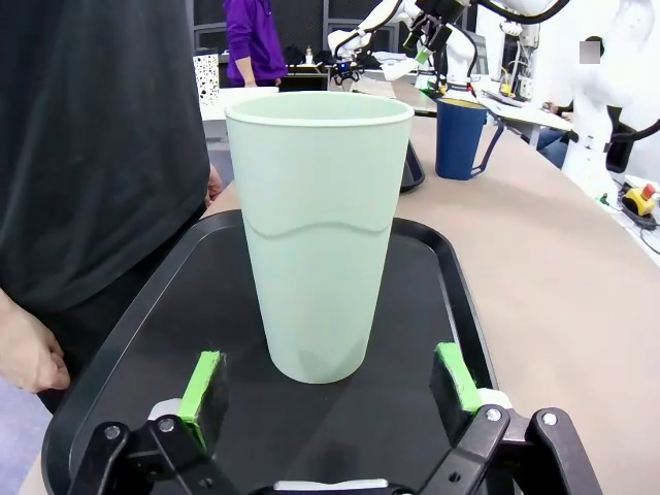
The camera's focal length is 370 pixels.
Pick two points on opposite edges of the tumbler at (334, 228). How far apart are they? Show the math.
True span: about 16.4 cm
Edge pixels: (316, 91), (353, 372)
Span in pixels = sqrt((353 - 316)^2 + (372 - 91)^2) = 283 px
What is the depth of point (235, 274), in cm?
30.9
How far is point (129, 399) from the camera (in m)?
0.192
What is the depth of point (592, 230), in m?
0.424
